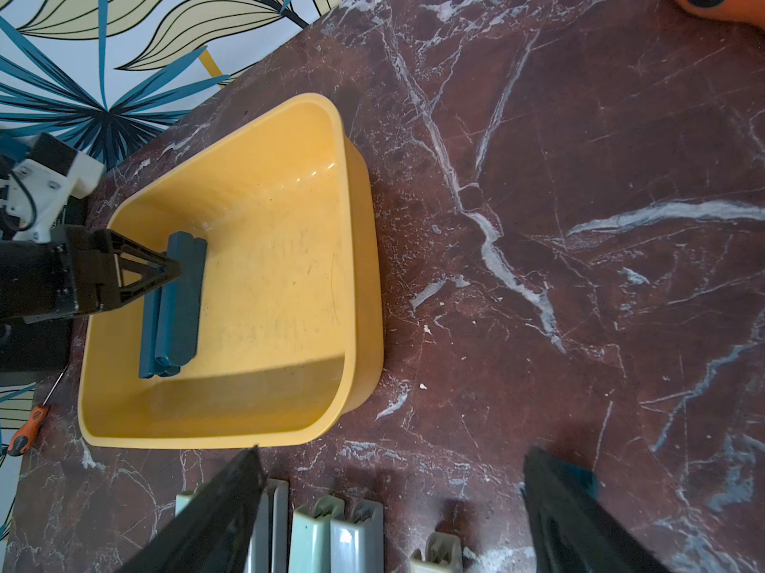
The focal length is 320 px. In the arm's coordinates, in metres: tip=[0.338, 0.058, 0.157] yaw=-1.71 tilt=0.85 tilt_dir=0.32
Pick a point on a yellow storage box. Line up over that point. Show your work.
Yellow storage box: at (270, 194)
Spot straight below the gripper: (487, 418)
Error right in the image ≈ -0.215 m
Error up in the image ≈ 0.208 m
Image right, in the arm's axes = (cos(yaw), sin(yaw)) = (cos(-1.71), sin(-1.71)) = (-0.139, -0.990)
Image up, in the arm's axes = (-sin(yaw), cos(yaw)) = (0.990, -0.139)
Move = error right × image right + error up × image up = -0.215 × (-0.139, -0.990) + 0.208 × (0.990, -0.139) = (0.236, 0.184) m
Goal = tip + move = (0.338, 0.058) + (0.236, 0.184) = (0.574, 0.242) m
Length of the move = √(0.236² + 0.184²) = 0.299 m
Lined up before the move (within 0.02 m)? 0.299 ≥ 0.02, so no
